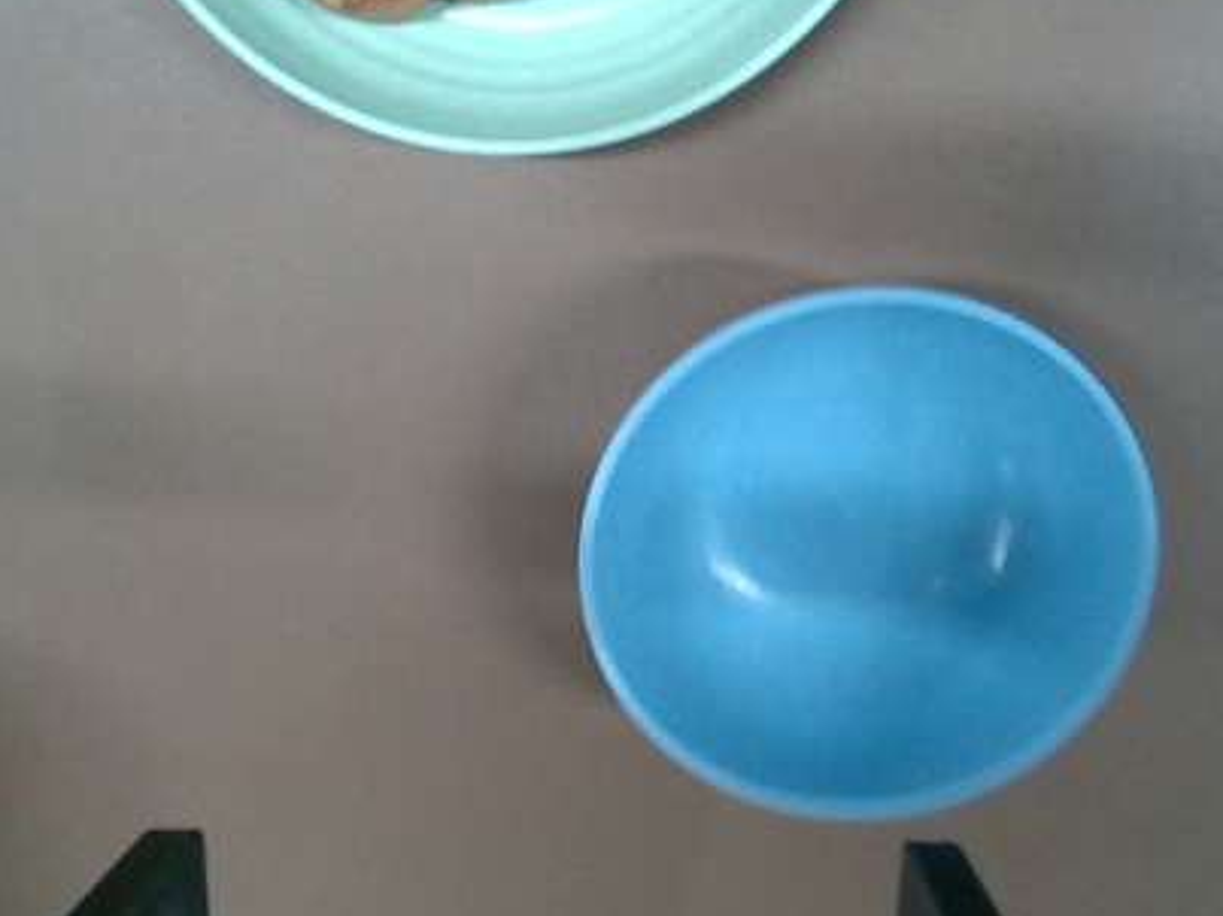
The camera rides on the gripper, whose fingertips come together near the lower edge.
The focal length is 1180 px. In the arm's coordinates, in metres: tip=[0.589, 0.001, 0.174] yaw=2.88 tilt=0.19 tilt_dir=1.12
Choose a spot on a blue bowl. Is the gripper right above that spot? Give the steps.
Blue bowl: at (872, 535)
Where the gripper would land: (604, 572)
Error right in the picture ≈ 0.072 m
Error up in the picture ≈ -0.007 m (as if seen from straight overhead; perspective puts the point's pixel above the landing spot)
Picture right, in the arm's axes = (cos(yaw), sin(yaw)) = (cos(2.88), sin(2.88)) = (-0.966, 0.259)
Picture up, in the arm's axes = (-sin(yaw), cos(yaw)) = (-0.259, -0.966)
Move = error right * picture right + error up * picture up = 0.072 * (-0.966, 0.259) + (-0.007) * (-0.259, -0.966) = (-0.068, 0.025) m
Goal = tip + move = (0.589, 0.001) + (-0.068, 0.025) = (0.521, 0.026) m
Distance to move = sqrt((-0.068)^2 + 0.025^2) = 0.072 m
Lined up (within 0.02 m)? 0.072 >= 0.02, so no
